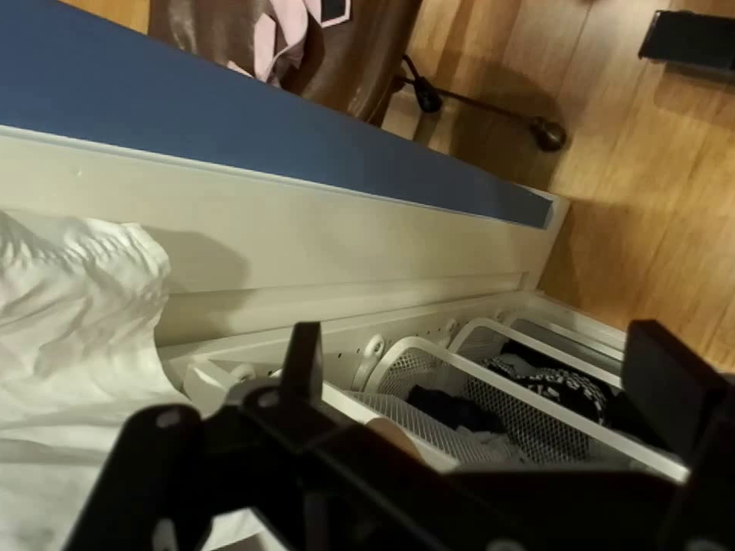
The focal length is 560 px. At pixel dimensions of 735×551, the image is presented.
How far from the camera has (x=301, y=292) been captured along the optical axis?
471mm

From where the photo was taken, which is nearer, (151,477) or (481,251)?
(151,477)

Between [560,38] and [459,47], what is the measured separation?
0.23 metres

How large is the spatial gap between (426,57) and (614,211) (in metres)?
0.56

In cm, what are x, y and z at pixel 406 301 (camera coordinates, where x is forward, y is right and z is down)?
(64.3, 4.5, 3.0)

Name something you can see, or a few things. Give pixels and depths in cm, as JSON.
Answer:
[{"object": "white shirt", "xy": [12, 367], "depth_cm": 26.1}]

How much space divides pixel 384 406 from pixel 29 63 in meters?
0.33

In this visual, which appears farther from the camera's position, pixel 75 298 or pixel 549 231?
pixel 549 231

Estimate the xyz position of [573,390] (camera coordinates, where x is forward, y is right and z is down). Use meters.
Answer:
(0.678, 0.249, 0.140)

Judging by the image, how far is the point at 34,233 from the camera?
24.4 centimetres

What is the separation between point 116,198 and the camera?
300mm

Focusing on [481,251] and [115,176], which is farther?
[481,251]

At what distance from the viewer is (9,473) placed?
215mm

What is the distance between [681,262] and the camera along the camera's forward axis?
1057mm

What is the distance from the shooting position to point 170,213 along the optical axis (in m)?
0.33

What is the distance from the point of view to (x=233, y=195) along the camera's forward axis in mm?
366

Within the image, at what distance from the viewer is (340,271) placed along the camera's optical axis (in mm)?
504

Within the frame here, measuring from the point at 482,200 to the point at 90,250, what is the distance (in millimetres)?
560
